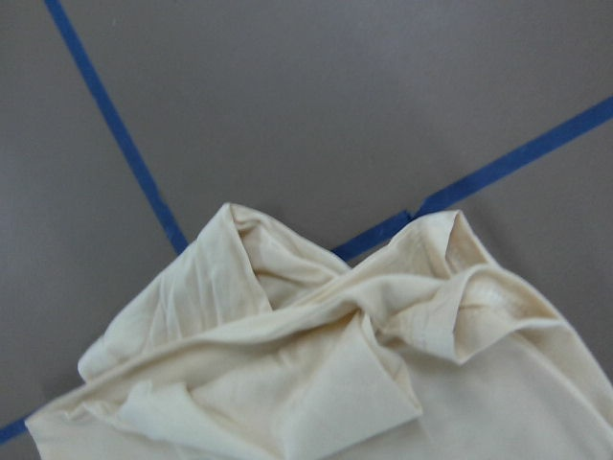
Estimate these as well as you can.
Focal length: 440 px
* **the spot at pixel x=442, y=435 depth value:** 19.9 centimetres
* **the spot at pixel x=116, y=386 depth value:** 25.7 centimetres
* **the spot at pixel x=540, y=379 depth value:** 19.0 centimetres
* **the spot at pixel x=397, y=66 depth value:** 24.0 centimetres
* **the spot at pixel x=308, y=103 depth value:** 25.0 centimetres
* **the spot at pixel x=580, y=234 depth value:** 21.9 centimetres
